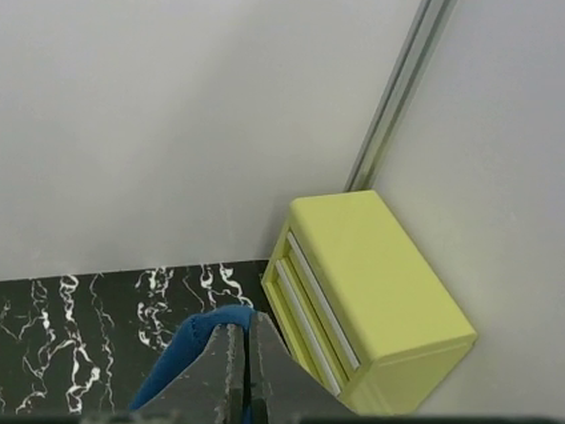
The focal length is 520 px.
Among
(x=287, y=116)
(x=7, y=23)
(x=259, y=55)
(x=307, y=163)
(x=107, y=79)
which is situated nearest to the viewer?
(x=7, y=23)

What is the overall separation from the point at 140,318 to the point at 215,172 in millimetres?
245

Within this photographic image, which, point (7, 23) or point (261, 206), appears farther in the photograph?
point (261, 206)

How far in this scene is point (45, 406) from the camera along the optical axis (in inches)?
24.68

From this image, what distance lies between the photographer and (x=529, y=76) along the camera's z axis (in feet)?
1.906

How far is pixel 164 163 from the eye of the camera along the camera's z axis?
0.718 meters

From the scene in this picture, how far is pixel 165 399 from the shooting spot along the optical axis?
0.270 feet

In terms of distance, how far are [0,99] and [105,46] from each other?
5.27 inches

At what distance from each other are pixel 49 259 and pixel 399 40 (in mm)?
584

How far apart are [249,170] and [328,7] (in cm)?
24.7

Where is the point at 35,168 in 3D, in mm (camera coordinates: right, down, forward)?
(-315, -55, 652)

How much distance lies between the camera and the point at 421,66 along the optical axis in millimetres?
725

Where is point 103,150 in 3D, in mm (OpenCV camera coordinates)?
(-232, -80, 669)

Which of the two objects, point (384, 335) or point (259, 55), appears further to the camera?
point (259, 55)

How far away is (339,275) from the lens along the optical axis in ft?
2.201

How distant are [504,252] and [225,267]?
453mm

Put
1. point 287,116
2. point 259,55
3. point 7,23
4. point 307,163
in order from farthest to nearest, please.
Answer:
point 307,163
point 287,116
point 259,55
point 7,23

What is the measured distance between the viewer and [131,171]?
707mm

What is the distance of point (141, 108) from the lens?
0.650m

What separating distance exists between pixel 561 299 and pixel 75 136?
584mm

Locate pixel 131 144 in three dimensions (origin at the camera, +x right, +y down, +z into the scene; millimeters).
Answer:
(-198, -87, 679)

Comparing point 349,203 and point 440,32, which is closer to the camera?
point 440,32

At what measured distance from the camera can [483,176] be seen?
0.641 m
